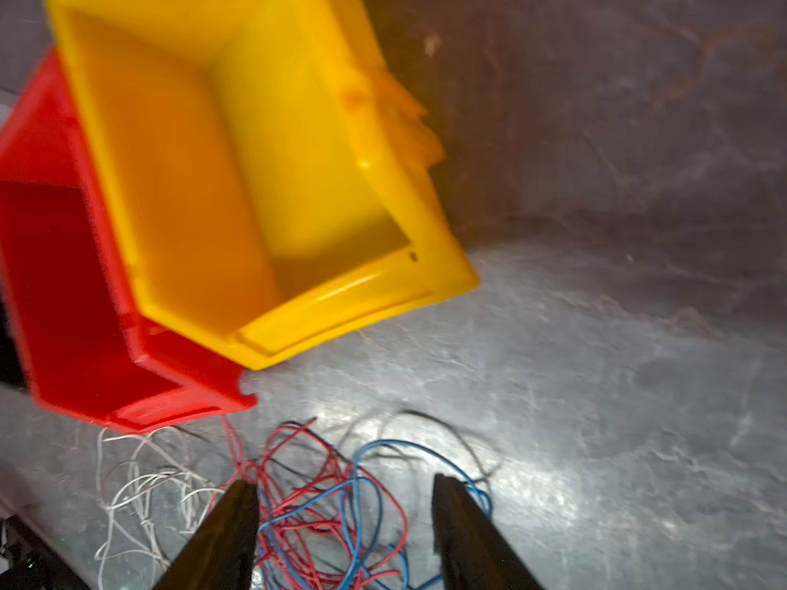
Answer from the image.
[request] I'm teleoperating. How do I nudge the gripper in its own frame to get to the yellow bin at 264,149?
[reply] Shift 0.044 m left, 0.062 m up and 0.154 m forward.
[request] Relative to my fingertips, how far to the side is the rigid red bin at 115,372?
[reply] From here, 0.154 m left.
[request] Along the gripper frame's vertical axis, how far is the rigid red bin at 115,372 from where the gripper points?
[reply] The gripper should go 0.069 m down.
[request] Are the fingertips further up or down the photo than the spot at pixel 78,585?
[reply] The fingertips are further up in the photo.
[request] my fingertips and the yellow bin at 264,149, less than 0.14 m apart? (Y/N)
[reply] N
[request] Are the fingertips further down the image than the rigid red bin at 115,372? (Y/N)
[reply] Y.
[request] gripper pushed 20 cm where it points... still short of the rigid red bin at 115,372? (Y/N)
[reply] N
